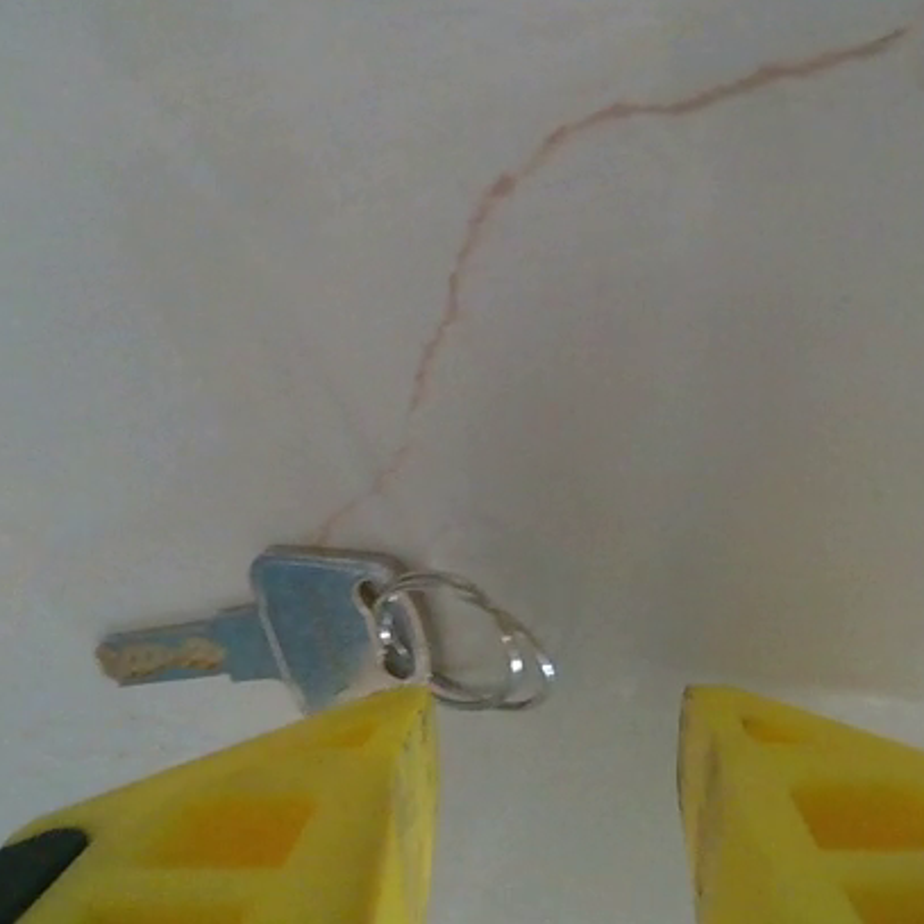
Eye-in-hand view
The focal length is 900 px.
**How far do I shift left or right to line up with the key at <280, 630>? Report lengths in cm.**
3.6 left

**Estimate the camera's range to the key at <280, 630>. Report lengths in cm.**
11.5

